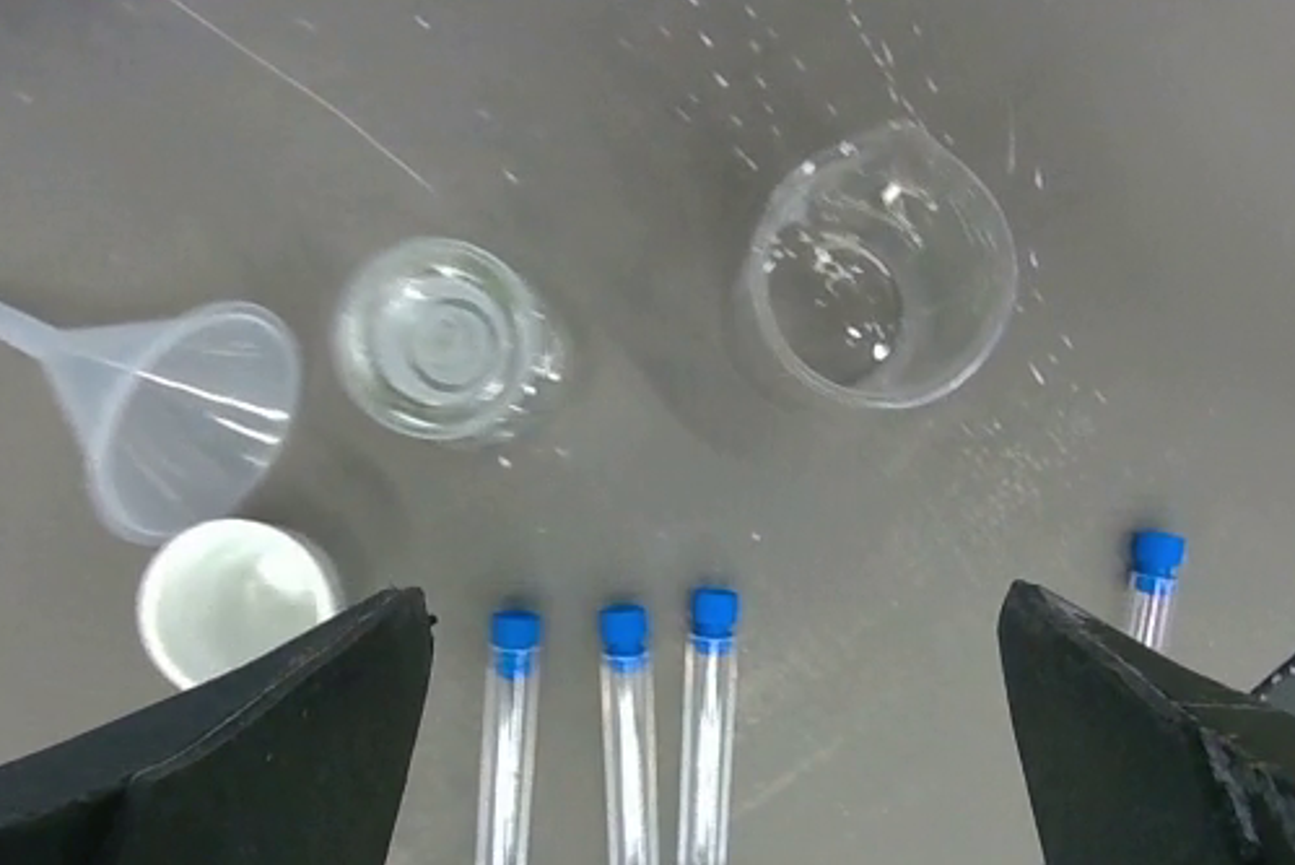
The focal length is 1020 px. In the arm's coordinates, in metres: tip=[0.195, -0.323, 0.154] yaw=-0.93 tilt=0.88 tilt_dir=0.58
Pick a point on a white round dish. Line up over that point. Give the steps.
White round dish: at (237, 598)
Going straight down, the gripper lands at: (677, 552)
Gap right in the picture ≈ -0.111 m
Gap up in the picture ≈ -0.010 m
Picture right, in the arm's axes = (cos(yaw), sin(yaw)) = (cos(-0.93), sin(-0.93)) = (0.598, -0.802)
Picture up, in the arm's axes = (-sin(yaw), cos(yaw)) = (0.802, 0.598)
Move = gap right × picture right + gap up × picture up = -0.111 × (0.598, -0.802) + (-0.010) × (0.802, 0.598) = (-0.074, 0.083) m
Target = tip + move = (0.195, -0.323) + (-0.074, 0.083) = (0.121, -0.240) m
Distance to move = √((-0.074)² + 0.083²) = 0.111 m
Already lined up (within 0.02 m)? 0.111 ≥ 0.02, so no
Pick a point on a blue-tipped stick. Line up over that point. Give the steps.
Blue-tipped stick: at (1150, 580)
Going straight down, the gripper lands at: (677, 552)
Gap right in the picture ≈ 0.136 m
Gap up in the picture ≈ -0.009 m
Picture right, in the arm's axes = (cos(yaw), sin(yaw)) = (cos(-0.93), sin(-0.93)) = (0.598, -0.802)
Picture up, in the arm's axes = (-sin(yaw), cos(yaw)) = (0.802, 0.598)
Move = gap right × picture right + gap up × picture up = 0.136 × (0.598, -0.802) + (-0.009) × (0.802, 0.598) = (0.074, -0.114) m
Target = tip + move = (0.195, -0.323) + (0.074, -0.114) = (0.269, -0.437) m
Distance to move = √(0.074² + (-0.114)²) = 0.136 m
Already lined up (within 0.02 m)? 0.136 ≥ 0.02, so no
